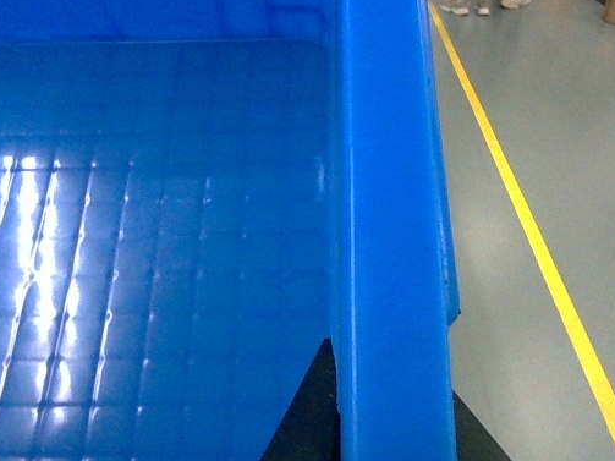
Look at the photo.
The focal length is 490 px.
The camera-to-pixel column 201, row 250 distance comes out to twenty-five centimetres.
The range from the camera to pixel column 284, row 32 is twenty-eight centimetres.
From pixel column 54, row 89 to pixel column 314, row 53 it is fifteen centimetres.
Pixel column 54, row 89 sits twenty-nine centimetres from the camera.
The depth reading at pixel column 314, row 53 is twenty-eight centimetres.
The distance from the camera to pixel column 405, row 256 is seven centimetres.
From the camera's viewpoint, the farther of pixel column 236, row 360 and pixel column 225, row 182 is pixel column 225, row 182.
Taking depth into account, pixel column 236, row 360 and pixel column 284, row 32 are eighteen centimetres apart.
